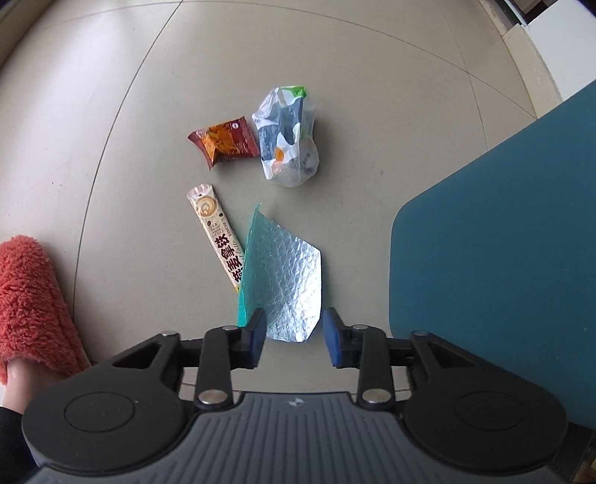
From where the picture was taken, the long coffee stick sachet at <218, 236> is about 29.0 cm away.
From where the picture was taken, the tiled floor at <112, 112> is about 29.2 cm away.
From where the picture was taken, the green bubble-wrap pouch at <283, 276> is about 29.0 cm away.
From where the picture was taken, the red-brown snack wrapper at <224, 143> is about 28.6 cm away.
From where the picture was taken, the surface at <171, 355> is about 7.8 cm away.
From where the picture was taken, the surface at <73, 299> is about 25.3 cm away.
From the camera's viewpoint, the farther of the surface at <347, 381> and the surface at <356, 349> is the surface at <347, 381>.
